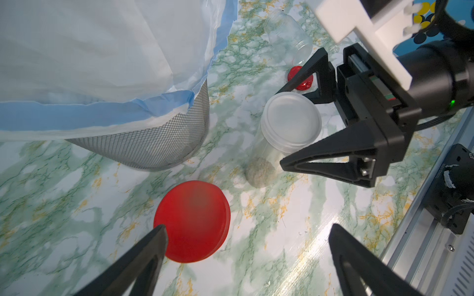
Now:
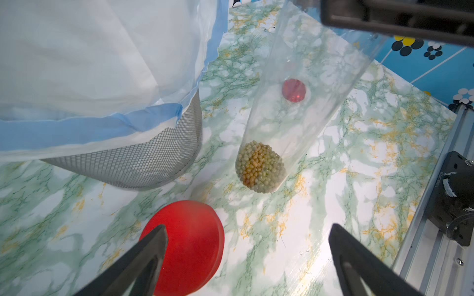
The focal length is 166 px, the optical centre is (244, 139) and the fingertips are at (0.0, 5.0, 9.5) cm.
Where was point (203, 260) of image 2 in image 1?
[211, 233]
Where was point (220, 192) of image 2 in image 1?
[226, 175]
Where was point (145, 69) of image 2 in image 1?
[162, 58]
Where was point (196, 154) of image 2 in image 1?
[203, 138]
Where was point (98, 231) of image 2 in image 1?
[115, 206]
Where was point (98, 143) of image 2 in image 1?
[119, 126]
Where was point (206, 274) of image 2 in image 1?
[214, 244]
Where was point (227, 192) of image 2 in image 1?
[232, 175]
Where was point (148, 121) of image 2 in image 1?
[162, 106]
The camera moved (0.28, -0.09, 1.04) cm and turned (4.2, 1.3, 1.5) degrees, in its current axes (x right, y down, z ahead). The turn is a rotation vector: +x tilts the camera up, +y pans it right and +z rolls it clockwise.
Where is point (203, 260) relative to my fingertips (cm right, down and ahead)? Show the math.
Match in image 1: (211, 233)
Lens distortion: small, but non-square pixels can throw off triangulation
Estimated depth ≈ 13.5 cm
Right of the camera ≈ -3.4 cm
Down from the camera ≈ 9.3 cm
Offset = (right, down, depth) − fingertips = (-3.4, 9.3, 13.5) − (0.0, 5.0, 9.5) = (-3.4, 4.3, 4.0) cm
Would the fingertips close on that exact spot? no
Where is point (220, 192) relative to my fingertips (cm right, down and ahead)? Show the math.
Match in image 1: (226, 175)
Lens distortion: small
With the camera's turn undone = (226, 175) rotated by (-4.2, -1.3, -1.5) degrees = (223, 189)
Parallax in x = 223 − 220 = 3 px, too small to triangulate
Estimated depth ≈ 28.5 cm
Right of the camera ≈ -4.2 cm
Down from the camera ≈ 8.7 cm
Offset = (right, down, depth) − fingertips = (-4.2, 8.7, 28.5) − (0.0, 5.0, 9.5) = (-4.2, 3.7, 19.0) cm
Would the fingertips close on that exact spot? no
